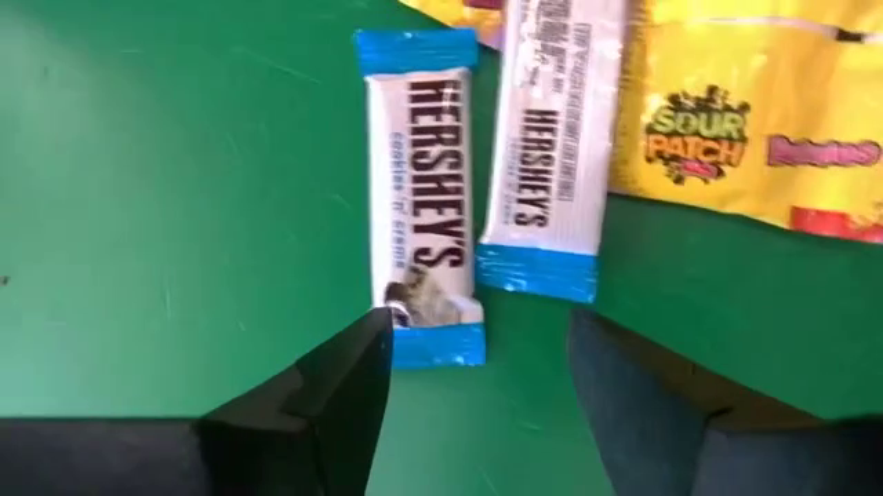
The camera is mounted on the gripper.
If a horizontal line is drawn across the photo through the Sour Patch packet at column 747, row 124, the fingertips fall below it.
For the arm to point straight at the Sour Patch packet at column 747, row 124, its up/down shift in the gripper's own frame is 4.7 centimetres up.
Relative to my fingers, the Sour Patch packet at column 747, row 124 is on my right.
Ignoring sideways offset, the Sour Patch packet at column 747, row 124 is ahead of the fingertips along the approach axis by 2.2 centimetres.
